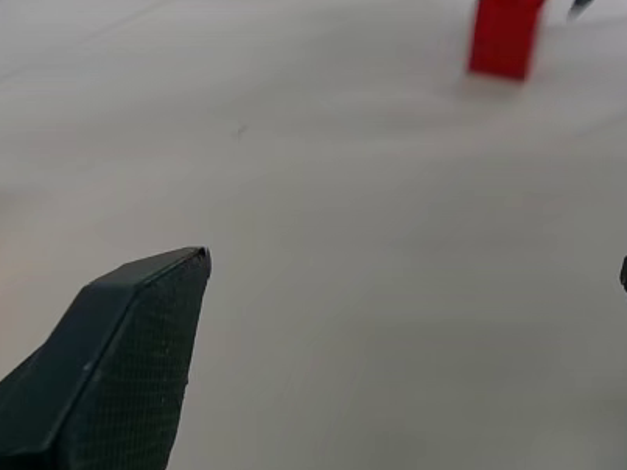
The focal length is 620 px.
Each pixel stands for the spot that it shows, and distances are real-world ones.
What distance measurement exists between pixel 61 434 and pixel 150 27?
1.173ft

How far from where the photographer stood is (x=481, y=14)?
305 millimetres

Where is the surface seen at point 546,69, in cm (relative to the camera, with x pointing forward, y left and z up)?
(31.3, -12.3, 8.8)

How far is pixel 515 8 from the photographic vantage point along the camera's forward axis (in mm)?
295

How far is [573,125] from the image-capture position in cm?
27.3

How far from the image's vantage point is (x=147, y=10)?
399 millimetres

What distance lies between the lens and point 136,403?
73mm

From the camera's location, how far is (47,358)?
0.222 feet

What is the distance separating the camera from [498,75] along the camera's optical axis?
1.022 feet

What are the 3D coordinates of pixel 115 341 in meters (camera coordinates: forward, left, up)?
(0.070, 0.021, -0.012)

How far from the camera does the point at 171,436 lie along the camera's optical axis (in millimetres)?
85

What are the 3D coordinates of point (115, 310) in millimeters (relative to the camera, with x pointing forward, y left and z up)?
(74, 23, -9)

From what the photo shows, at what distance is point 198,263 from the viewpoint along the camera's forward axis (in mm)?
100
